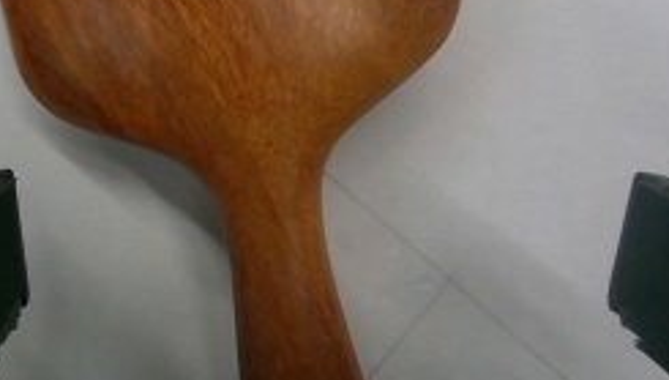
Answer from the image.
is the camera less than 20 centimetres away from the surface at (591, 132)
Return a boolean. True
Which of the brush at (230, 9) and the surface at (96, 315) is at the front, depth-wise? The brush at (230, 9).
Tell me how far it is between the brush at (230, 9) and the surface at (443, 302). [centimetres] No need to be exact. About 8 centimetres.
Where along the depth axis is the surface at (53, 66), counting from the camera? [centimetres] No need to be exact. About 8 centimetres.
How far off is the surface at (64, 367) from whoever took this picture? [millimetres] About 122 millimetres.
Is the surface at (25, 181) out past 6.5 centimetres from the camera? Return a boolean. True
